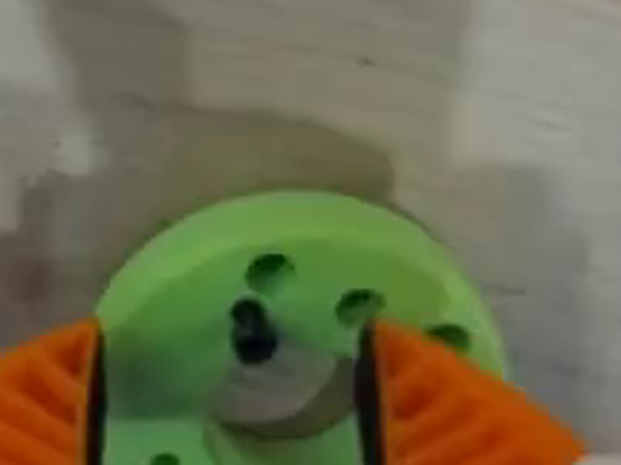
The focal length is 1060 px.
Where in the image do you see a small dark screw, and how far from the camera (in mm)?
[255, 336], 195 mm

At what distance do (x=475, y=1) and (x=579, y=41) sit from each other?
0.88 inches

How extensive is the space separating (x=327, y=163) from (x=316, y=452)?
6.5 cm

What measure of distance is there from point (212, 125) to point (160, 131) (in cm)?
1.0

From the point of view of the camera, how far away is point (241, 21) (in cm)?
19.9

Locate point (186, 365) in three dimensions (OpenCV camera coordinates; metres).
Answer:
(-0.025, 0.027, 0.212)

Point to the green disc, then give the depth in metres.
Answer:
[284,405], 0.233 metres

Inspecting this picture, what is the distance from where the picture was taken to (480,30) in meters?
0.206

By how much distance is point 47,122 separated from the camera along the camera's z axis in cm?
20.2

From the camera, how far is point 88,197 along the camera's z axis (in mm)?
210

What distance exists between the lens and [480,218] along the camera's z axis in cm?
22.3

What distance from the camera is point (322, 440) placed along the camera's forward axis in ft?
0.764

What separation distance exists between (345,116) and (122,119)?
0.043 m

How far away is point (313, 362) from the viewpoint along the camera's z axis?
0.229 m

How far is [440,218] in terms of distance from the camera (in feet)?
0.727

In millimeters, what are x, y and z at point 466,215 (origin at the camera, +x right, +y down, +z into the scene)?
(32, -3, 222)

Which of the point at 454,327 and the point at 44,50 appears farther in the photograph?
the point at 454,327
